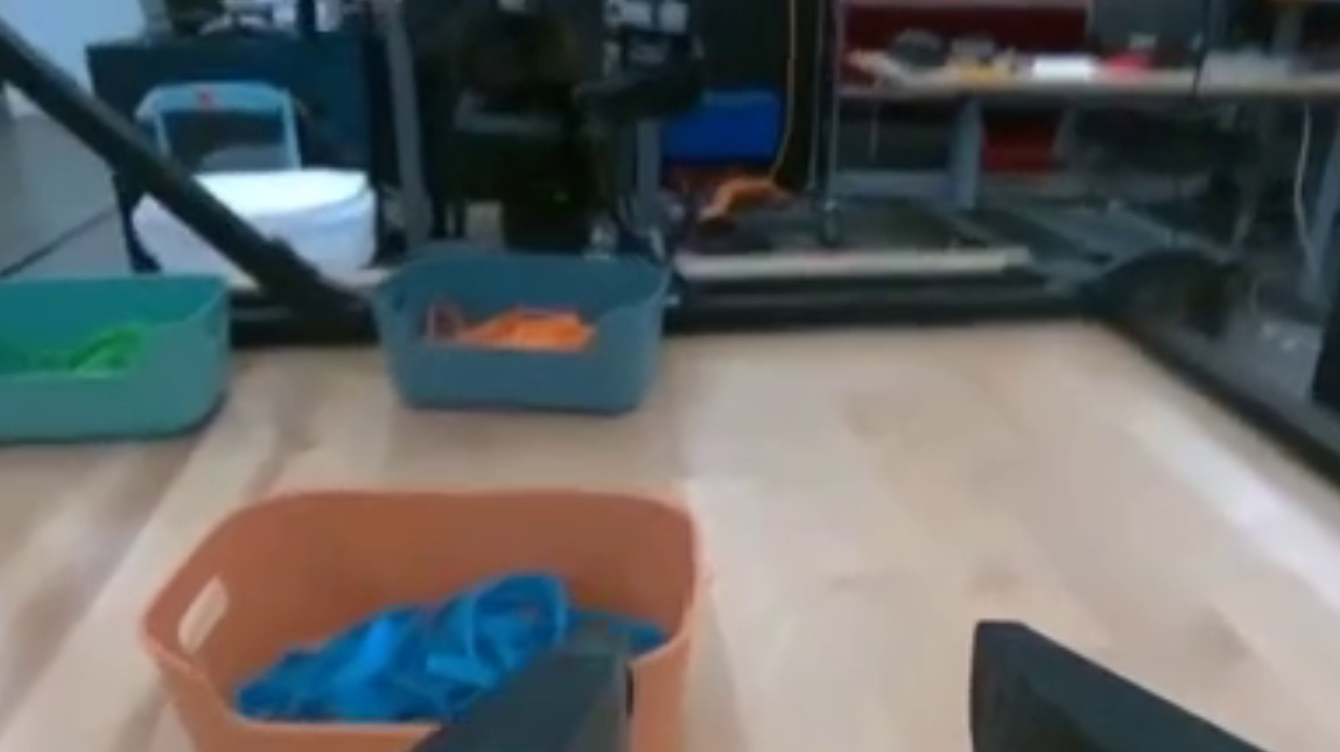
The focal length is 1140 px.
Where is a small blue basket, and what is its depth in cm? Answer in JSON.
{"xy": [449, 376], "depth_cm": 59.8}
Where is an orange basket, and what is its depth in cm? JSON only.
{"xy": [316, 557], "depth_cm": 38.4}
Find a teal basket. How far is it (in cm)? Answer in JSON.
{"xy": [113, 389], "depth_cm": 55.2}
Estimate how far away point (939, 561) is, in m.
0.461
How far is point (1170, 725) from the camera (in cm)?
8.1
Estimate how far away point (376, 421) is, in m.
0.596
